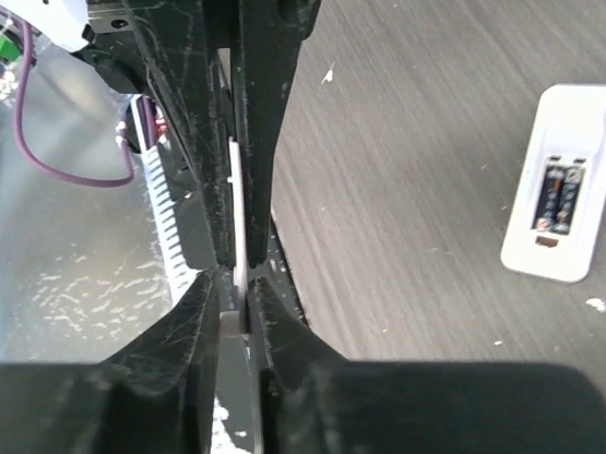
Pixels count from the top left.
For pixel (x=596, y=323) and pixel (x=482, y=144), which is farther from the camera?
pixel (x=482, y=144)
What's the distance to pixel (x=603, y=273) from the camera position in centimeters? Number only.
32.4
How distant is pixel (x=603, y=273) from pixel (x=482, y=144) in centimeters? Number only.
11.9
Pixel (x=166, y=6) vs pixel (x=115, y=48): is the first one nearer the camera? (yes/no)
Yes
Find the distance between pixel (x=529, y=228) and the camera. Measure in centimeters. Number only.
32.9
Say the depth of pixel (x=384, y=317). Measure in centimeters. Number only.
37.7
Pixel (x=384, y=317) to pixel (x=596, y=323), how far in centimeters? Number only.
13.4
